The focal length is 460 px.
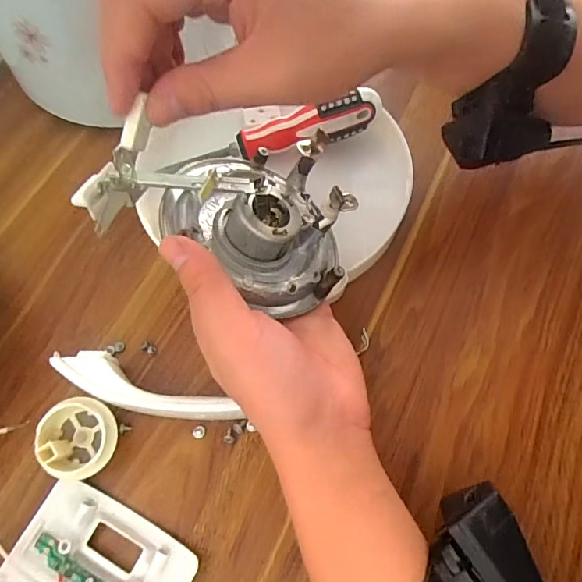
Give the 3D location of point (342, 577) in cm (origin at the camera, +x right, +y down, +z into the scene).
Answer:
(2.2, 12.2, 19.7)

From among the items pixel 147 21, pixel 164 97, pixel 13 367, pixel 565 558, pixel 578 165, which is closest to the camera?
pixel 147 21

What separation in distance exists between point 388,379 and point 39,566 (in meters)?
0.230

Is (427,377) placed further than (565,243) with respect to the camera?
No

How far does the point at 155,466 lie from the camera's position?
292 mm

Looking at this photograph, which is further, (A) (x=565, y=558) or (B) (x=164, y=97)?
(A) (x=565, y=558)

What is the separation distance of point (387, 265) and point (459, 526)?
0.179 metres

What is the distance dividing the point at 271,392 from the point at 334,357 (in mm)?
57

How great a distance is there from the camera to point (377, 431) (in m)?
0.293

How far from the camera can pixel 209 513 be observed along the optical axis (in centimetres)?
27.8

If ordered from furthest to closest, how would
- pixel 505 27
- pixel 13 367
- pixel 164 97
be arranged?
pixel 13 367 > pixel 505 27 > pixel 164 97

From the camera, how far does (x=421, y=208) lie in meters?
0.356

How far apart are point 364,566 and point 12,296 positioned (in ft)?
0.983

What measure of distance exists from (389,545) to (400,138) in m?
0.279

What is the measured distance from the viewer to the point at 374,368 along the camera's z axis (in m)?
0.308

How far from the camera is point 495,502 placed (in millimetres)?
214

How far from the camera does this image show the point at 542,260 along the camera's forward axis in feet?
1.109

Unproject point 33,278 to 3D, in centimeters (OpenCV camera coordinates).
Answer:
(-19.2, -1.0, 34.8)

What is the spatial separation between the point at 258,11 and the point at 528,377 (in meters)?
0.264

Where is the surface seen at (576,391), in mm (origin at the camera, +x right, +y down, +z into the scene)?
(183, 64, 296)

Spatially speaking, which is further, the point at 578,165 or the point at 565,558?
the point at 578,165

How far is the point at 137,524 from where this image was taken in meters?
0.274

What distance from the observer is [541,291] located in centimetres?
32.7
